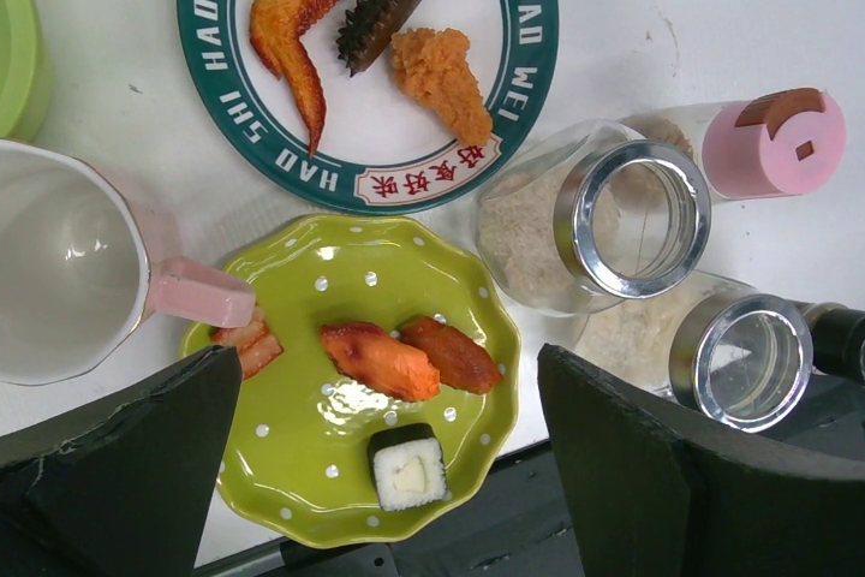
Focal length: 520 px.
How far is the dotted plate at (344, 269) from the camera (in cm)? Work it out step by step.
Real size ≈ 18.9 cm
Edges: (364, 540), (376, 219)
Apparent size = sqrt((376 - 364)^2 + (540 - 219)^2) = 321 px
Depth = focal length * real size / apparent size = 520 * 18.9 / 321 = 30.6 cm
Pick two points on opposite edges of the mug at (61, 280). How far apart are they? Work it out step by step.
Real size ≈ 7.7 cm
Edges: (20, 143), (89, 370)
Apparent size = sqrt((89 - 20)^2 + (370 - 143)^2) = 237 px
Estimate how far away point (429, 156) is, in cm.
29.8
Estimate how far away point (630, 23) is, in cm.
31.8
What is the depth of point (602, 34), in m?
0.316
